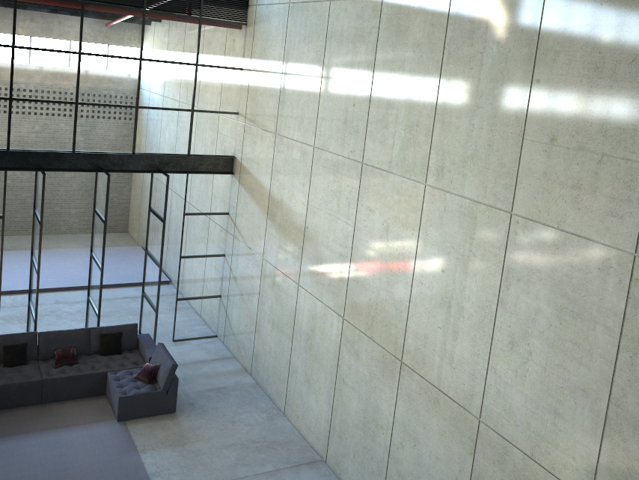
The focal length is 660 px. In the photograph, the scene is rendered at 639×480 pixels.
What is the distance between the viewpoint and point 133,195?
20.0 m

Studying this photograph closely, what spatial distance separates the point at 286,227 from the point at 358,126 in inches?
105

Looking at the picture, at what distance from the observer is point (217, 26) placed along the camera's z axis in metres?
12.2

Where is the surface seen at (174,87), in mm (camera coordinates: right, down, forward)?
(-2745, -2878, 12114)

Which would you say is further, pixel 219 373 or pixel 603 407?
pixel 219 373

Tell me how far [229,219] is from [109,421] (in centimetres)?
450

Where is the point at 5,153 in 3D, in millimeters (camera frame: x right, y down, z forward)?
(-5387, -1463, 11019)

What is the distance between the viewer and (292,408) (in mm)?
11221

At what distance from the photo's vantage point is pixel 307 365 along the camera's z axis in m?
10.8

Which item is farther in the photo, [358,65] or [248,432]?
[248,432]

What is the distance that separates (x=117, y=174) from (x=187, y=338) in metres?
8.12

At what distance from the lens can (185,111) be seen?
40.6ft

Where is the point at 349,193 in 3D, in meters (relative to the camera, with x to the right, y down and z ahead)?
(0.43, -0.67, 9.49)

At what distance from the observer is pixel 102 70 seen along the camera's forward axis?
11384mm

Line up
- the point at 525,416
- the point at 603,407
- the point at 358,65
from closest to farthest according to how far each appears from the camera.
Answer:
the point at 603,407 → the point at 525,416 → the point at 358,65

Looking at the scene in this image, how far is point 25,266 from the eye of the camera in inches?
646

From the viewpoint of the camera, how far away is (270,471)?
1001cm

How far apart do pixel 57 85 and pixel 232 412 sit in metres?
6.33

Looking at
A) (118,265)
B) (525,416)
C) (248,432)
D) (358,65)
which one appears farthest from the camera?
(118,265)

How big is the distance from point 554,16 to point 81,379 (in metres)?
9.03

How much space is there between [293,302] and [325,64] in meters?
3.92

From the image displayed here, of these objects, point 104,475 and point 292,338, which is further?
point 292,338

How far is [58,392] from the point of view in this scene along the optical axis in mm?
10946
